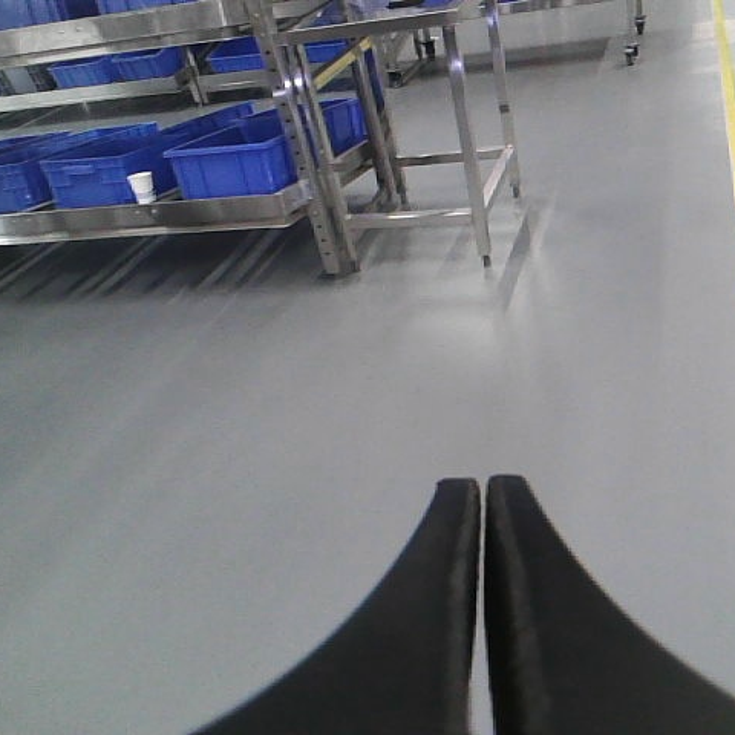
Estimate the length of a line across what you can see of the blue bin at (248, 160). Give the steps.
True span ~ 34.5 cm
Edges: (177, 178), (289, 150)
Span in pixels = sqrt((289 - 177)**2 + (178 - 150)**2) = 115 px
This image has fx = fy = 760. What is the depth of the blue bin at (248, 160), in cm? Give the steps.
Depth = focal length * true span / span in pixels = 760 * 34.5 / 115 = 228.0 cm
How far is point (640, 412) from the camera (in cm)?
170.2
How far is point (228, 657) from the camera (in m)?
1.32
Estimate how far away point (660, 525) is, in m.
1.42
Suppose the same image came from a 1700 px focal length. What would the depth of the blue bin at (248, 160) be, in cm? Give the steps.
Depth = focal length * true span / span in pixels = 1700 * 34.5 / 115 = 510.0 cm
